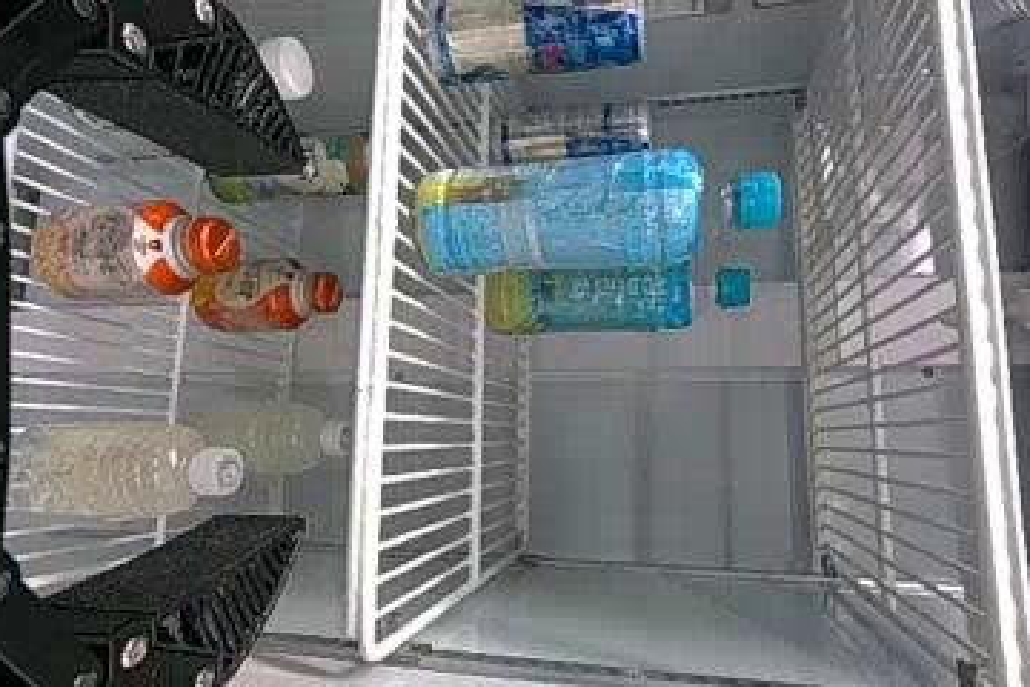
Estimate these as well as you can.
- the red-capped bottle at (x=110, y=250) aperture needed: 5.7 cm.
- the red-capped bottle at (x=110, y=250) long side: 14.2 cm.
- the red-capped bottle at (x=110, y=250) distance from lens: 40.5 cm.
